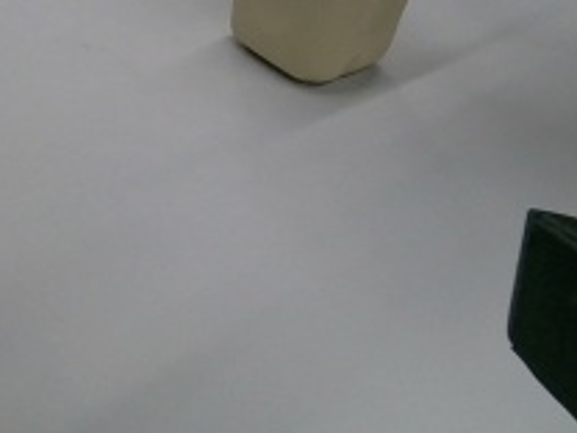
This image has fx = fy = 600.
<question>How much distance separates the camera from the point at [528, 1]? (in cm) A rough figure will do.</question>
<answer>Approximately 52 centimetres.</answer>
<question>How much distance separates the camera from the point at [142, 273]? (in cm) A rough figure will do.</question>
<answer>Approximately 23 centimetres.</answer>
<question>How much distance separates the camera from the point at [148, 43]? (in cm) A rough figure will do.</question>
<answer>Approximately 36 centimetres.</answer>
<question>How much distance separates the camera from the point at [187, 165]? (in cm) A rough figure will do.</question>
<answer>Approximately 28 centimetres.</answer>
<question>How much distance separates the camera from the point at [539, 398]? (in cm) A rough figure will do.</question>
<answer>Approximately 23 centimetres.</answer>
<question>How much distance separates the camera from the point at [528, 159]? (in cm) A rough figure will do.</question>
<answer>Approximately 35 centimetres.</answer>
